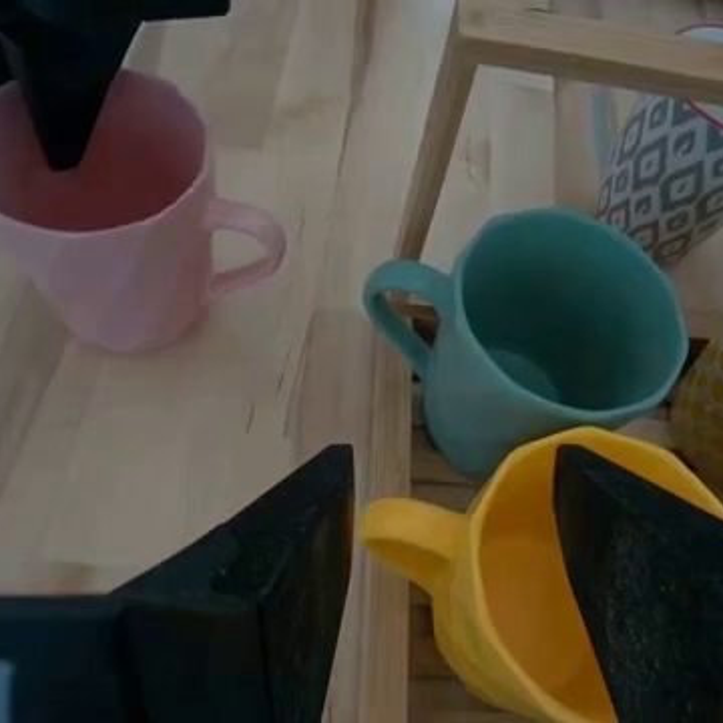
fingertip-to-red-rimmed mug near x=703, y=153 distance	27.1 cm
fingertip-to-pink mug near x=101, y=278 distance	18.9 cm
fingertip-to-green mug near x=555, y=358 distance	21.2 cm
